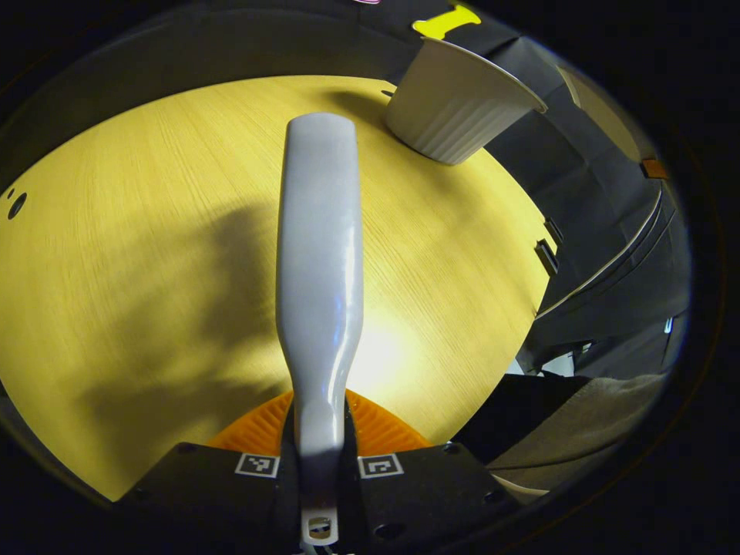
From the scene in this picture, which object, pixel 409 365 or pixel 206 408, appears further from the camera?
pixel 409 365

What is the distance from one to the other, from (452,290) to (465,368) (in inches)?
4.14

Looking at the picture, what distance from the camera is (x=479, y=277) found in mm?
313

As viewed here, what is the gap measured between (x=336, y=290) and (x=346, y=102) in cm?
46.6

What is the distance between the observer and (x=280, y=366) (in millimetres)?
182

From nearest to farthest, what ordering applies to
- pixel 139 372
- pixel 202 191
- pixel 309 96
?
pixel 139 372 < pixel 202 191 < pixel 309 96

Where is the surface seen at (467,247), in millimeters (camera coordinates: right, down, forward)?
(135, -47, 324)

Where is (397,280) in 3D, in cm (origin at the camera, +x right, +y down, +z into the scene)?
(2.8, 0.4, 25.4)

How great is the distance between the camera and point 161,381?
13.2 cm

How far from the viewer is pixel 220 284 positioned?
18.3 cm

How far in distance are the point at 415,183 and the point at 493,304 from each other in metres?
0.218

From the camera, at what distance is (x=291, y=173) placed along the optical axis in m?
0.095

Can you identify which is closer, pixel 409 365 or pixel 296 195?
pixel 296 195

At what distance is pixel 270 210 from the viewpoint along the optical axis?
22.5cm

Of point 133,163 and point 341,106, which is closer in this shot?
point 133,163

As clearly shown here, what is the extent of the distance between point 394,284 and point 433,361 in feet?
0.333

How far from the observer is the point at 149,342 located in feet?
0.449

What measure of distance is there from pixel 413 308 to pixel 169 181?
0.304 meters

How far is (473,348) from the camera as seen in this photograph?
27.4cm

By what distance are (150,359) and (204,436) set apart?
0.287ft

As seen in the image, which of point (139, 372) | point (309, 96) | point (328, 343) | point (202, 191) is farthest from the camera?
point (309, 96)

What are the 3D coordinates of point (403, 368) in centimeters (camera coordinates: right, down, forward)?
(3.5, 10.0, 22.7)

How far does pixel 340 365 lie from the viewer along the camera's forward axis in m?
0.091
